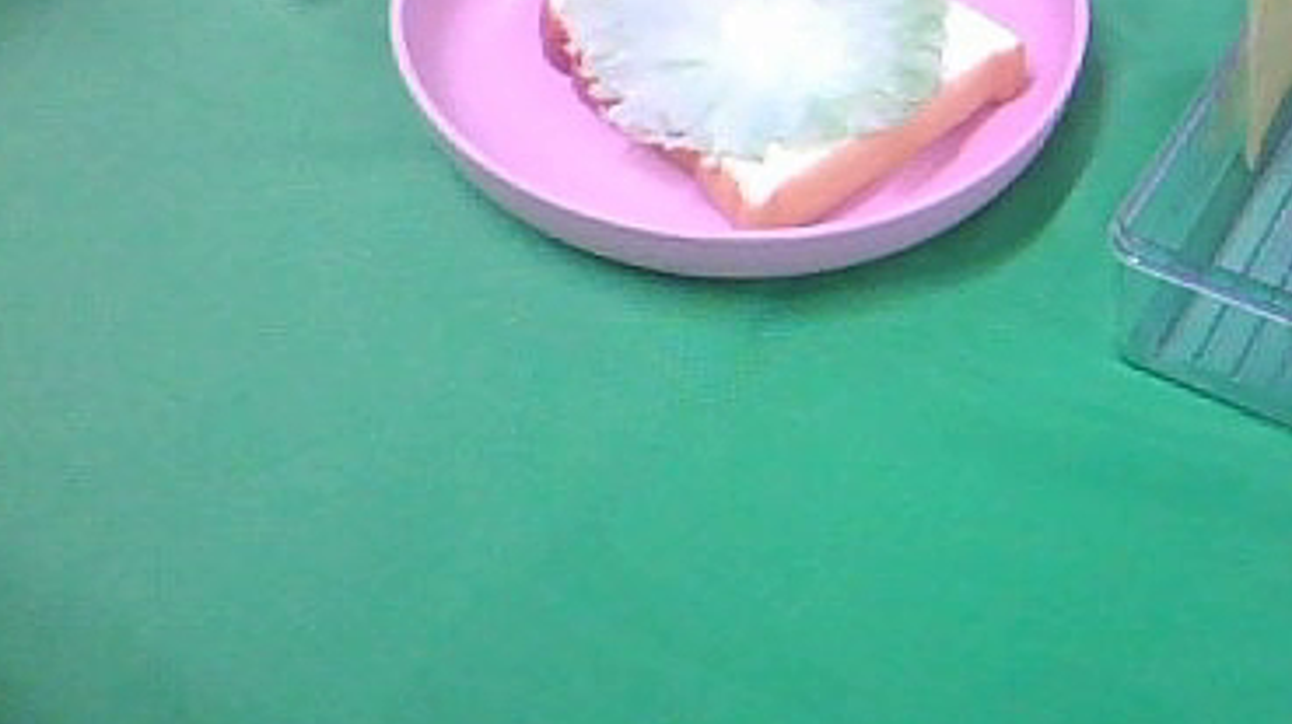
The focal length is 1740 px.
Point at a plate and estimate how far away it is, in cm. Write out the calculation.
Position in the image: (509, 113)
Edge pixels: (393, 38), (1087, 38)
Span in the image = 1087 − 393 = 694 px
Actual span ≈ 20.1 cm
Depth = focal length × actual span ÷ span in the image = 1740 × 20.1 ÷ 694 = 50.4 cm
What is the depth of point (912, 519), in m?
0.433
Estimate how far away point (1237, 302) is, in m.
0.440
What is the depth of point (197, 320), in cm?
47.0
